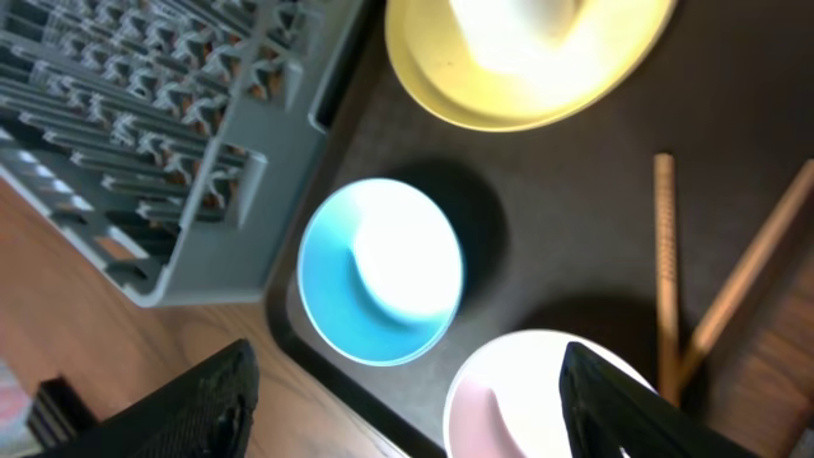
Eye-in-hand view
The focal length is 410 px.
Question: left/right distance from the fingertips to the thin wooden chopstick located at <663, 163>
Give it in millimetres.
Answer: 149 mm to the right

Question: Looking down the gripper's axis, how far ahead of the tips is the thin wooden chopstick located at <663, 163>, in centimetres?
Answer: 16.0 cm

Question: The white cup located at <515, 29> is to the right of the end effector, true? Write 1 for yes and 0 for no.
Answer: 1

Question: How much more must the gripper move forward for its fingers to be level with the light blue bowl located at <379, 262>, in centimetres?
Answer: 20.3 cm

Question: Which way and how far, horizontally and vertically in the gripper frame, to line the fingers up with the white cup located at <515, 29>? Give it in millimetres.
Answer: 68 mm to the right, then 77 mm up

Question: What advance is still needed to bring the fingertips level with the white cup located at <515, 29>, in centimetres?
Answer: 20.9 cm

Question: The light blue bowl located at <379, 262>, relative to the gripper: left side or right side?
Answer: Left

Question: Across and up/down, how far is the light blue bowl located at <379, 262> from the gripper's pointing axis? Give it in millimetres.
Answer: 19 mm to the left, then 84 mm down

